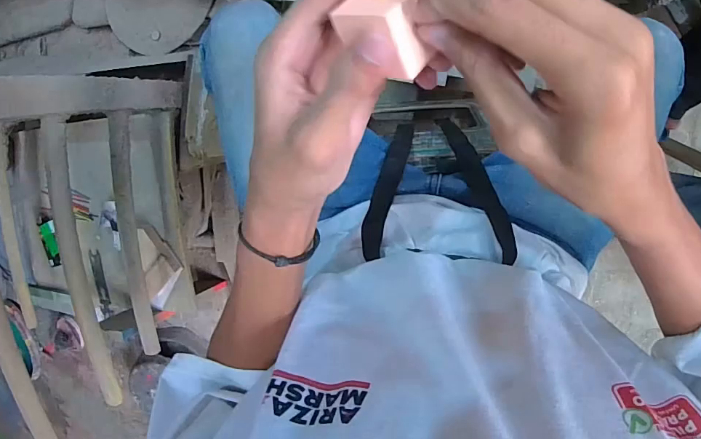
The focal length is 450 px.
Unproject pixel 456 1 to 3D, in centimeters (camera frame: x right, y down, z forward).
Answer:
(3.1, -6.9, 12.6)

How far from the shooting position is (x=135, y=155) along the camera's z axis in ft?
2.311

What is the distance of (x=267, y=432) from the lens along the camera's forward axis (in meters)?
0.208

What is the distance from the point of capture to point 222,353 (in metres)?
0.313

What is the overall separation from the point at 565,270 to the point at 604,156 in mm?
318

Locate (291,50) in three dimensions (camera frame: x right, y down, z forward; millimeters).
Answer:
(-27, -69, 177)

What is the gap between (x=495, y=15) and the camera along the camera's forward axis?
0.119 metres

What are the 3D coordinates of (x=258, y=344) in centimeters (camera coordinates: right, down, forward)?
(-6.6, 8.4, 29.7)

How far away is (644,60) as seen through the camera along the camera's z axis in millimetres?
116

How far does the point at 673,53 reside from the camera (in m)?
0.378

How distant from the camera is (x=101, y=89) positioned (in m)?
0.496

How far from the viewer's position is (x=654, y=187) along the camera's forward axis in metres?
0.155

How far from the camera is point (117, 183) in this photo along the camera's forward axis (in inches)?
23.70
